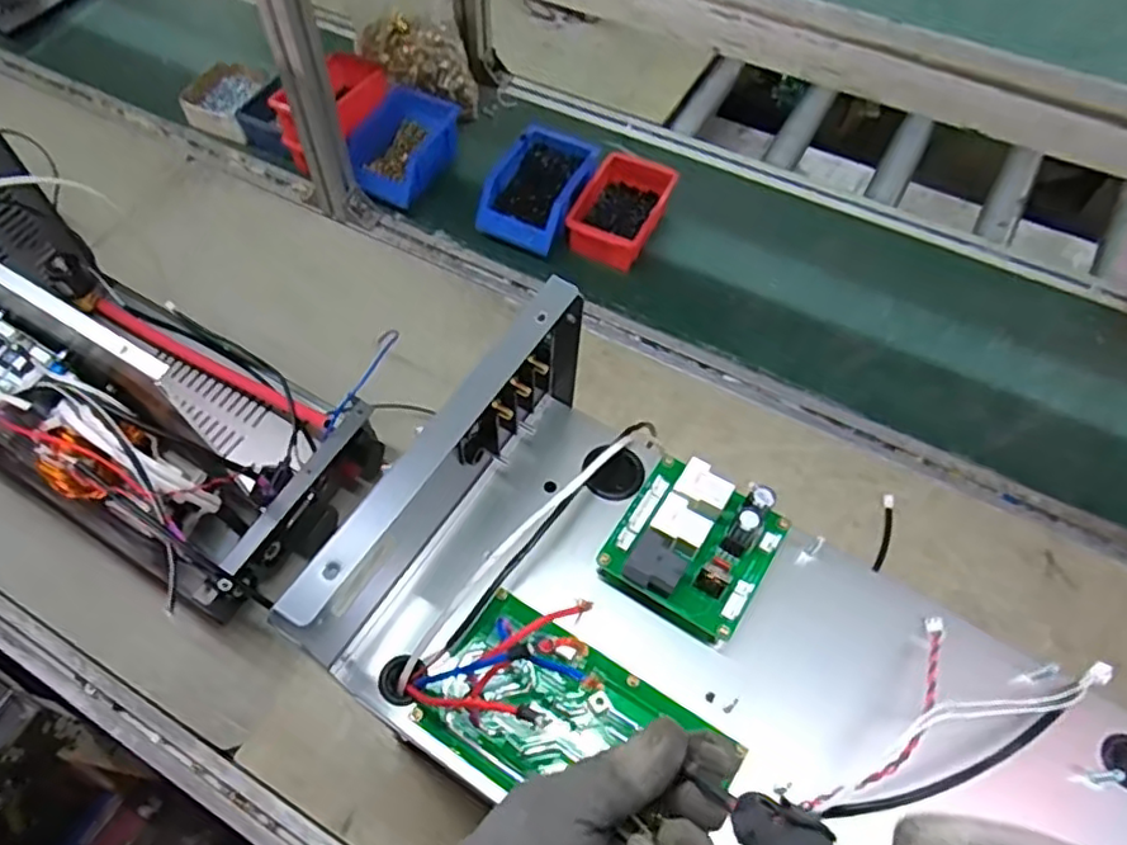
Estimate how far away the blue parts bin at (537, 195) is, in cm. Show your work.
Endpoints: (562, 133), (502, 242)
Physical span ~ 16.2 cm
Span in pixels = sqrt((562 - 502)**2 + (242 - 133)**2) = 124 px
Focal length ~ 720 px
Depth = focal length * physical span / span in pixels = 720 * 16.2 / 124 = 94.1 cm
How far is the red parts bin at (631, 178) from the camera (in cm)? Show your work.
Endpoints: (648, 159), (591, 261)
Physical span ~ 14.9 cm
Span in pixels = sqrt((648 - 591)**2 + (261 - 159)**2) = 117 px
Depth = focal length * physical span / span in pixels = 720 * 14.9 / 117 = 91.7 cm
